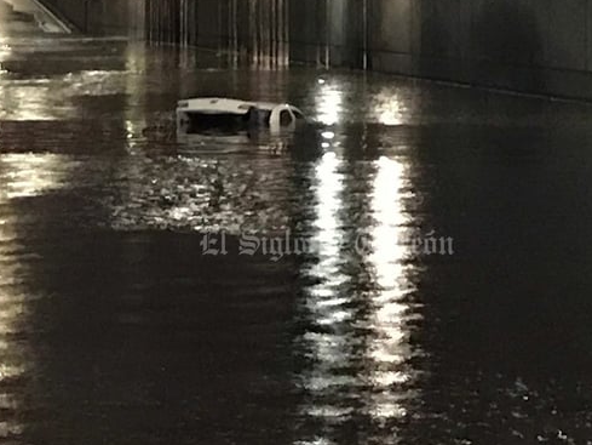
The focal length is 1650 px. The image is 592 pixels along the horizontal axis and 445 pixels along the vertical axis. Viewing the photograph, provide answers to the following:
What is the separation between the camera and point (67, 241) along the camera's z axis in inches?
458

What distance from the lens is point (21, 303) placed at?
932 cm

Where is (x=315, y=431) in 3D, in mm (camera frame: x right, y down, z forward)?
(78, 840, 6686)

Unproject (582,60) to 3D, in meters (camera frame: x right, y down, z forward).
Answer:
(4.80, -2.71, 27.64)

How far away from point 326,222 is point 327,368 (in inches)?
193

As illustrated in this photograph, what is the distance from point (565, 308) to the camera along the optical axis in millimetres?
9352

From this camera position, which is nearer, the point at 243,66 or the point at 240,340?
the point at 240,340

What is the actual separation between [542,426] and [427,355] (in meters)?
1.37

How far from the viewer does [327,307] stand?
9309mm

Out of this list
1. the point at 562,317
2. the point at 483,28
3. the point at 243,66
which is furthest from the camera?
the point at 243,66

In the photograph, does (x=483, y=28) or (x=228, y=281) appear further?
(x=483, y=28)

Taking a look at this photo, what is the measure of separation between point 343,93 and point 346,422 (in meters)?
23.2

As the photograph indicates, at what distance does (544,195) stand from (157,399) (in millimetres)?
7807

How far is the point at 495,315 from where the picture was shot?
9.12 m

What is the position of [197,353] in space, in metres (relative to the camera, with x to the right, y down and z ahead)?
(-0.48, 0.64, 8.12)

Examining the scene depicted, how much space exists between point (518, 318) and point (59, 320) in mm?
2497

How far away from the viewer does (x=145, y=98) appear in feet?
91.5

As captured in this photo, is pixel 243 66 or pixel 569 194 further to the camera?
pixel 243 66

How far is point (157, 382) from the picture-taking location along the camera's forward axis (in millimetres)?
7505

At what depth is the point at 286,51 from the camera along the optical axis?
1789 inches

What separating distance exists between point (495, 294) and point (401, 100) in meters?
18.4

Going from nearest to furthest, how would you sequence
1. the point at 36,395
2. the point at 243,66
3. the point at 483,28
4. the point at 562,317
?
the point at 36,395
the point at 562,317
the point at 483,28
the point at 243,66

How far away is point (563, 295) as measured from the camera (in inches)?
385
